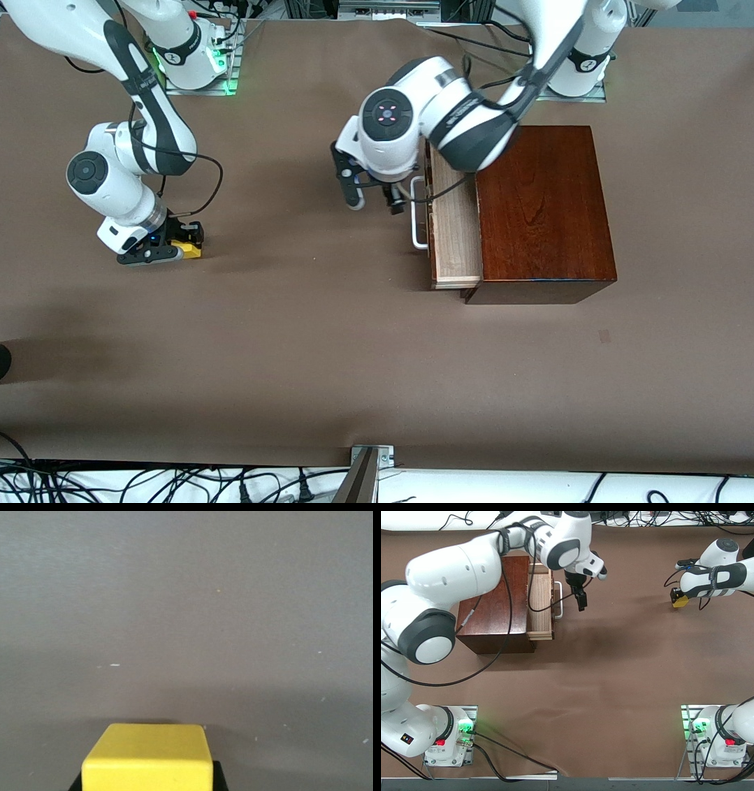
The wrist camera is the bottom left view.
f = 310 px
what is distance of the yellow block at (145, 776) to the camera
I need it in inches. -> It's roughly 4.7 inches from the lens.
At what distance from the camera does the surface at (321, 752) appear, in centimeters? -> Around 18.3 centimeters.
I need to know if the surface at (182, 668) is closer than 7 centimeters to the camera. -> no
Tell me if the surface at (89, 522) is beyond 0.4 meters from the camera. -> no
